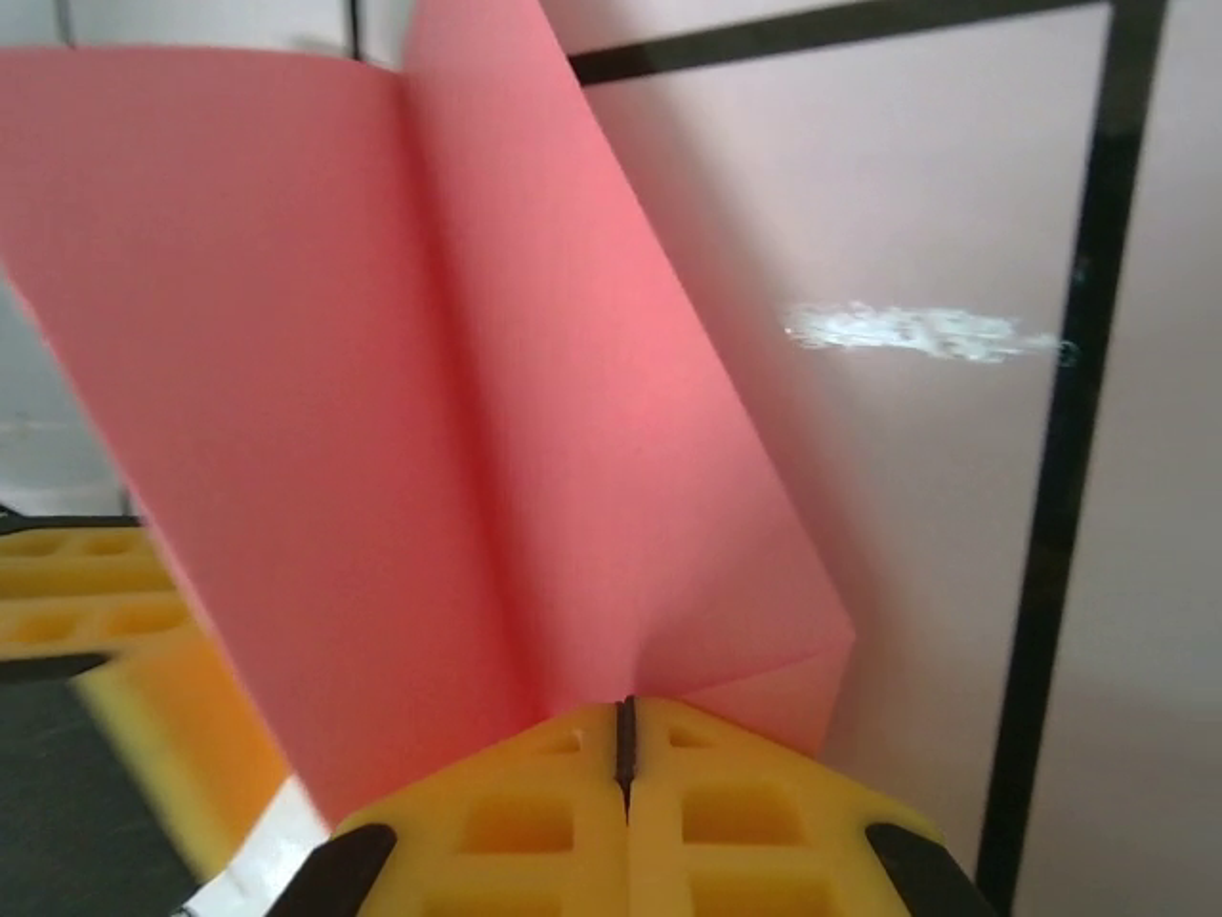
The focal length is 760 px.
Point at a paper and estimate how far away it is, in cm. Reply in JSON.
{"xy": [367, 316], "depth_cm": 9.8}
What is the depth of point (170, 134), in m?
0.083
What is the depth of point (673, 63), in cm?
8.4
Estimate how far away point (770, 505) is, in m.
0.087
